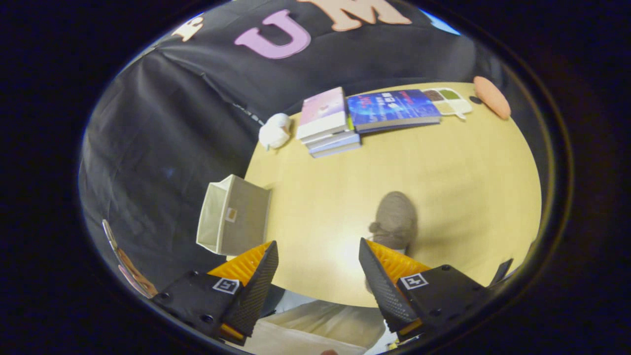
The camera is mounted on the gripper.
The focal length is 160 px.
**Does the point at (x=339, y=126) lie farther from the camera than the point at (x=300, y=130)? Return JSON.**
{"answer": false}

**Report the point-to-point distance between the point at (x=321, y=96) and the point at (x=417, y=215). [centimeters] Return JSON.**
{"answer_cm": 55.5}

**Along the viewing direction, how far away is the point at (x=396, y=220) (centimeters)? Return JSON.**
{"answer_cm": 26.5}

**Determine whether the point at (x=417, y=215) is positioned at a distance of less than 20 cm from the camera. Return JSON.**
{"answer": false}

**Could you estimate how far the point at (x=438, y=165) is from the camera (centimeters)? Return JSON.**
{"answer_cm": 31.5}

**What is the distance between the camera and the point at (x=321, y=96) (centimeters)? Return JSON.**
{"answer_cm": 53.2}

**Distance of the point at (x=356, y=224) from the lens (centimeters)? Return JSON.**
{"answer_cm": 36.2}

